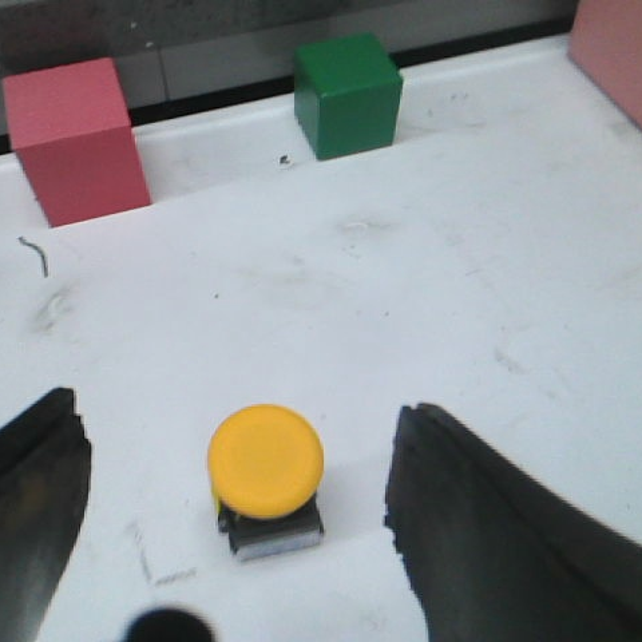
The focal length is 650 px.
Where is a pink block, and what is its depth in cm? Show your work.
Location: (68, 119)
Edges: (54, 69), (92, 217)
Apparent size = √((92 - 54)² + (217 - 69)²) = 153 px
Physical size ≈ 8.1 cm
Depth = focal length · physical size / apparent size = 650 · 8.1 / 153 = 34.4 cm
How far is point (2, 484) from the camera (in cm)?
8.4
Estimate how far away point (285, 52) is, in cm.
41.6
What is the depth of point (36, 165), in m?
0.334
